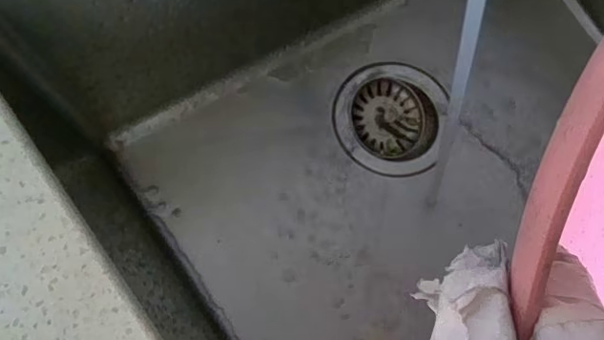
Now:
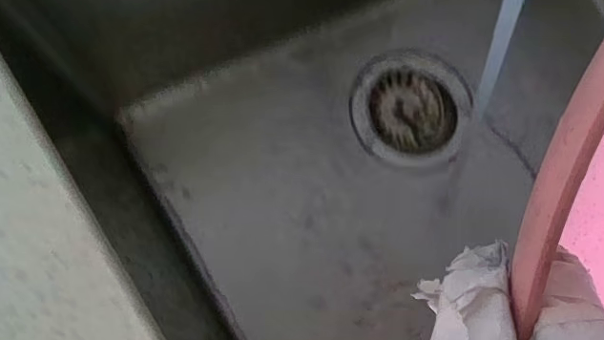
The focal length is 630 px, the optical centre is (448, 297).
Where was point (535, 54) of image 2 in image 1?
[510, 56]
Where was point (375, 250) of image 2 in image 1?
[366, 255]
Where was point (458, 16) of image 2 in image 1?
[432, 24]
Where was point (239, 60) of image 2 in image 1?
[223, 80]
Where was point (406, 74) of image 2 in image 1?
[386, 83]
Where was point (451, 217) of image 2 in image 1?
[439, 218]
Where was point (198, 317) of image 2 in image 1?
[197, 327]
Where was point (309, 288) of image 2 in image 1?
[304, 296]
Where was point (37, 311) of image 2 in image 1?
[40, 322]
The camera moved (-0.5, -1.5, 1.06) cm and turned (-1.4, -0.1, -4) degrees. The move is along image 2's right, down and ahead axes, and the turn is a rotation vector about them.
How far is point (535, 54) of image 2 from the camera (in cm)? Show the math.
Match in image 1: (510, 56)
Lens distortion: small
With the camera's turn undone = (510, 56) rotated by (1.4, 0.1, 4) degrees = (529, 43)
Disparity in y = 43 − 54 = -11 px
Pixels from centre = 43 − 297 = -254 px
Depth = (focal length × move down − pixels from centre × move ahead) / disparity = (630 × (-1.5) − (-254) × 1.06) / (-11) = (-945 − (-269.24)) / (-11) = -675.76 / (-11) = 61.4 cm
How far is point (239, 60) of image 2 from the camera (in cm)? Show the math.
Match in image 1: (223, 80)
Lens distortion: small
With the camera's turn undone = (223, 80) rotated by (1.4, 0.1, 4) degrees = (239, 47)
Disparity in y = 47 − 60 = -13 px
Pixels from centre = 47 − 297 = -250 px
Depth = (focal length × move down − pixels from centre × move ahead) / disparity = (630 × (-1.5) − (-250) × 1.06) / (-13) = (-945 − (-265)) / (-13) = -680 / (-13) = 52.3 cm
